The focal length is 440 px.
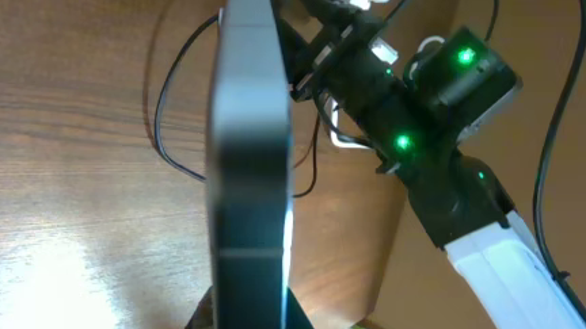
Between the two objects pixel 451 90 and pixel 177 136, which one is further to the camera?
pixel 177 136

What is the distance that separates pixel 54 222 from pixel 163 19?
0.190 m

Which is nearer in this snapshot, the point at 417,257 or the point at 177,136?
the point at 177,136

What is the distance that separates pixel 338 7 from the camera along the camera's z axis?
39.4cm

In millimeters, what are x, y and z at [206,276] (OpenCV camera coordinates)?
(-101, 130, 507)

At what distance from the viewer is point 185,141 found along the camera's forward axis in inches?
16.60

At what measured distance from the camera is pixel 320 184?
2.186 feet

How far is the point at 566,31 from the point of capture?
0.831 m

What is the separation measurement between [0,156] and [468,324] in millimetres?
910

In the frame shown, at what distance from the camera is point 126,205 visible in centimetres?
38.5

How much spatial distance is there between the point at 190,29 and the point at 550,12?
74.6cm

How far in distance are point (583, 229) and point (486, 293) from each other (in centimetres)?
56.8

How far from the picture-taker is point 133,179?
383mm

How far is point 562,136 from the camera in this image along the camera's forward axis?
0.830 meters

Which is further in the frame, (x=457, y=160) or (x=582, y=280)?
(x=582, y=280)

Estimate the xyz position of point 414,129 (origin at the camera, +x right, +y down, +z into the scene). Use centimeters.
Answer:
(10.3, -3.0, 38.7)

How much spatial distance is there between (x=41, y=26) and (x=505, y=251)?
37.6 centimetres

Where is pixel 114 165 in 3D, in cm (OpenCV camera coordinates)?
(-15.2, 0.1, 36.3)

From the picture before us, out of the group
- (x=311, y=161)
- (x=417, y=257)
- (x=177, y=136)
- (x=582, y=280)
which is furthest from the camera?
(x=417, y=257)

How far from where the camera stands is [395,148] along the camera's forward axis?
392 millimetres

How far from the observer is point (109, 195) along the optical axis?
368 mm

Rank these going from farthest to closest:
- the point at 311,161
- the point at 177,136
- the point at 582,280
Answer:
the point at 582,280
the point at 311,161
the point at 177,136

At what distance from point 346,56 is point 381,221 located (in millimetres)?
571
